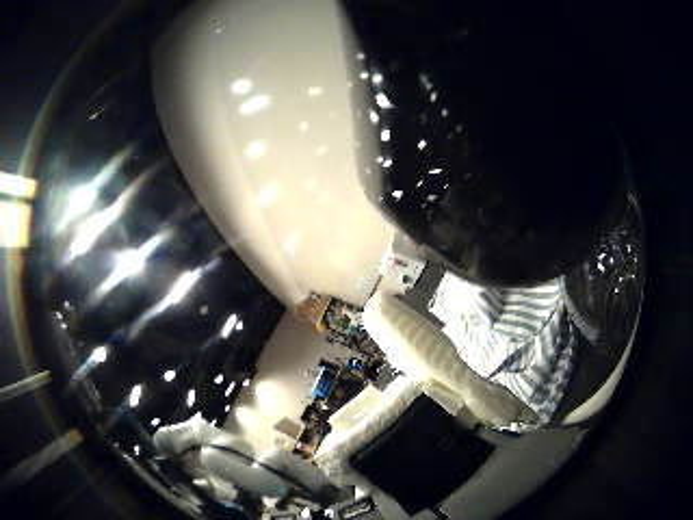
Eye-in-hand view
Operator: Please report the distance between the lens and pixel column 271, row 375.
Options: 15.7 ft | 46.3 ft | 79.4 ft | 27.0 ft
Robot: 15.7 ft
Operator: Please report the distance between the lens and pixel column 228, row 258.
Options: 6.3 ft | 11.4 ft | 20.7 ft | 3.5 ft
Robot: 11.4 ft
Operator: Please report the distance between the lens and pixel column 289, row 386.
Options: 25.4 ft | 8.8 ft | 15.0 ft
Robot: 15.0 ft
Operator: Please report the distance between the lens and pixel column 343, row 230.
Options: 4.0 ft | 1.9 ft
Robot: 4.0 ft
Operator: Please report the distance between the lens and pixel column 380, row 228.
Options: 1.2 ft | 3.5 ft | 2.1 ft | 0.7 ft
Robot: 3.5 ft
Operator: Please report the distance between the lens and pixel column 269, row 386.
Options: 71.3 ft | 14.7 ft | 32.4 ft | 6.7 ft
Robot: 14.7 ft
